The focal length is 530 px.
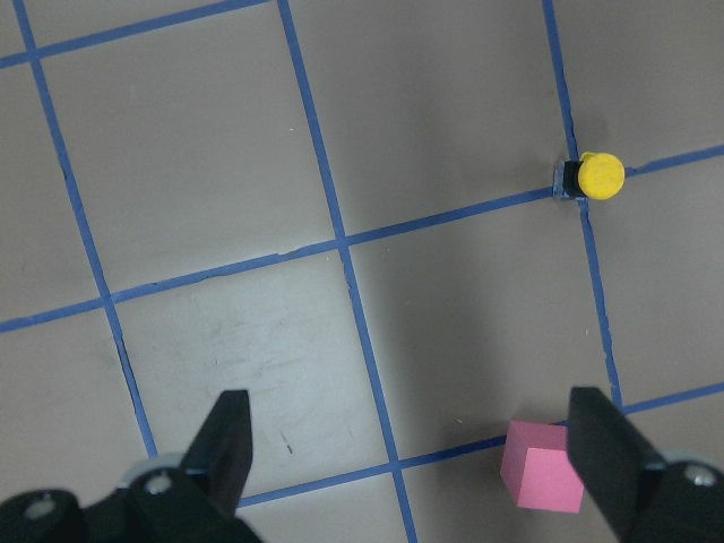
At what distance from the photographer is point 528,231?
0.518 meters

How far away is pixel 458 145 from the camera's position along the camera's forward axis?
0.505 metres

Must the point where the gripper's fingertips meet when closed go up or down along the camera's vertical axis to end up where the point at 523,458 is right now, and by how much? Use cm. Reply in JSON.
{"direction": "down", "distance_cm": 13.7}

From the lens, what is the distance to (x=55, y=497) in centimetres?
9.5

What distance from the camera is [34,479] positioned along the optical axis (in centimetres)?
53.7

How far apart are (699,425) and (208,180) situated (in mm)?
556

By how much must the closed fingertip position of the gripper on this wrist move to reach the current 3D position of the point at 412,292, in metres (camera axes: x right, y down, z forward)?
(0.029, -0.016, 0.363)

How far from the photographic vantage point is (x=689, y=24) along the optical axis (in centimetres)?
49.7

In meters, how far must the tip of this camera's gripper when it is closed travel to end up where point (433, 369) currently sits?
0.382

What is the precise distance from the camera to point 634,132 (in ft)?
1.669

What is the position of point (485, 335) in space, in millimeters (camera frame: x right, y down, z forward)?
(115, 66, 530)

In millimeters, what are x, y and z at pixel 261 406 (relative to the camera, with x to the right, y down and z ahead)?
(-110, 138, 533)

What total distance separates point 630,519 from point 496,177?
1.498ft

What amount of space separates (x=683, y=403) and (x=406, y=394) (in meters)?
0.287

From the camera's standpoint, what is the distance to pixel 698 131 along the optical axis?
51.0cm

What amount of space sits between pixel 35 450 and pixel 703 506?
0.612m

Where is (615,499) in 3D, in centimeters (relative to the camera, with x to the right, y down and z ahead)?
(5.4, 5.0, 11.5)

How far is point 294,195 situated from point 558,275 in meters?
0.270

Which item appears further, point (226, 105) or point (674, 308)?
point (674, 308)

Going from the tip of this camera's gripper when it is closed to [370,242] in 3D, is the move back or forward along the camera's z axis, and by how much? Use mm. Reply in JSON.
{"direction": "forward", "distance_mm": 356}

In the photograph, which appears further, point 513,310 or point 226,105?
point 513,310

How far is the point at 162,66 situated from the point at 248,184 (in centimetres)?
13.3

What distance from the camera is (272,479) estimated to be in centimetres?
54.3

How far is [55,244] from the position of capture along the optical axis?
1.663ft
